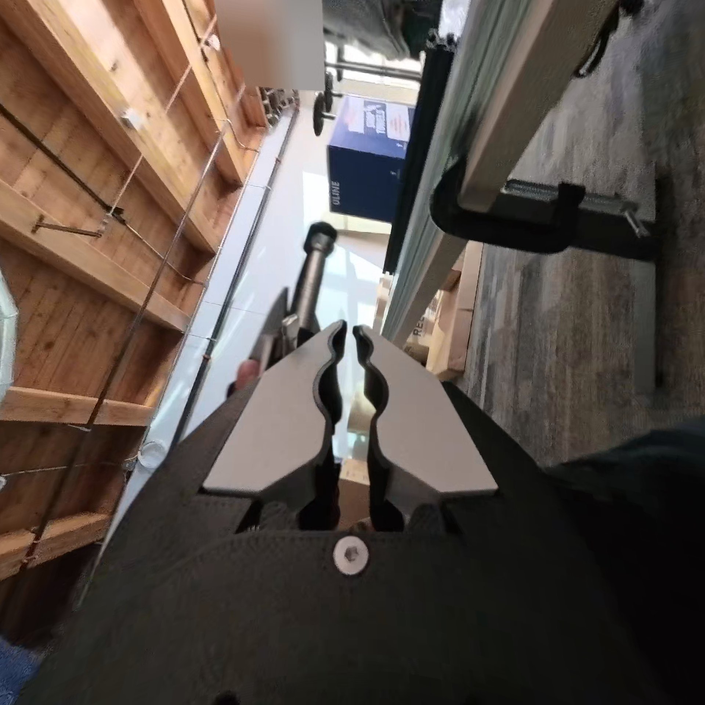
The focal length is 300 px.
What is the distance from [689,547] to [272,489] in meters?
0.348

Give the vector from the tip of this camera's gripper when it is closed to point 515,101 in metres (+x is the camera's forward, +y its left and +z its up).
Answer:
(0.039, -0.107, 0.148)

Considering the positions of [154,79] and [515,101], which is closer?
[515,101]

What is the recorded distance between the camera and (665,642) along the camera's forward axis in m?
0.152

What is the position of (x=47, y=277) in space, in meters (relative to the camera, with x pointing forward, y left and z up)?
(2.428, 2.504, 0.614)

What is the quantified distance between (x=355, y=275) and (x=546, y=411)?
331.7cm

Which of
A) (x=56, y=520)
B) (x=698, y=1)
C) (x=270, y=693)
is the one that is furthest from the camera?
(x=56, y=520)

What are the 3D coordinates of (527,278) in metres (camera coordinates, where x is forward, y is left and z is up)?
(1.605, -0.951, 0.399)

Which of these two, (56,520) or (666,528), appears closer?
(666,528)

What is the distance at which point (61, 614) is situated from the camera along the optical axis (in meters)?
3.046

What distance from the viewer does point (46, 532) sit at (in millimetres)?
2660

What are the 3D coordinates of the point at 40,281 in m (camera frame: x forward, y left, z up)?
(2.389, 2.517, 0.574)

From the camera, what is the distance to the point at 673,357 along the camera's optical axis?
0.754 metres

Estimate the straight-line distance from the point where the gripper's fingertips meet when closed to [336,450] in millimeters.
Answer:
3615

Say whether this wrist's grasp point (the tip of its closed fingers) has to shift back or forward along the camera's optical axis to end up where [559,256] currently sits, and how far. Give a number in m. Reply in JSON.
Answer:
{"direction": "forward", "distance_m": 1.199}

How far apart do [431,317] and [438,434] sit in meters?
3.305

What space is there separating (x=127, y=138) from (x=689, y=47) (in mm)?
3537

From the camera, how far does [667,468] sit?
33.6cm

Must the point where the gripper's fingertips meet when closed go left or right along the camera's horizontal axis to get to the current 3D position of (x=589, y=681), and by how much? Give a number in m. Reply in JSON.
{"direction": "right", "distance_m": 0.033}

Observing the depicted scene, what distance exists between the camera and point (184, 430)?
140.99 inches

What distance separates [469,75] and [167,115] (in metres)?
4.388

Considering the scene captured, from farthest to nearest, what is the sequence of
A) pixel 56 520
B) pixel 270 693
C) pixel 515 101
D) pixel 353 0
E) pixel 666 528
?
pixel 56 520 > pixel 353 0 > pixel 666 528 > pixel 515 101 > pixel 270 693

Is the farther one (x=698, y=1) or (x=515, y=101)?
(x=698, y=1)

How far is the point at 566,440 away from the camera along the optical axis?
1058mm

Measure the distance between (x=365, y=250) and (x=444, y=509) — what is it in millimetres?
4470

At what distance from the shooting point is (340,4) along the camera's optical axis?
0.383 metres

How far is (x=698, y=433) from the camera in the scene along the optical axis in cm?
37.8
